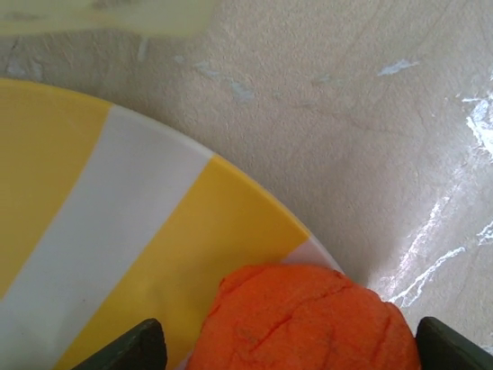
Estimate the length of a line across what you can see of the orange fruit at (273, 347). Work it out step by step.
Real size: about 5.2 cm
Edges: (194, 347), (416, 347)
Apparent size = 416 - 194 = 222 px
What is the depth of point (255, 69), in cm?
9.8
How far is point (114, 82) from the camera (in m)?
0.102
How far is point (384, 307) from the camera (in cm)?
8.4
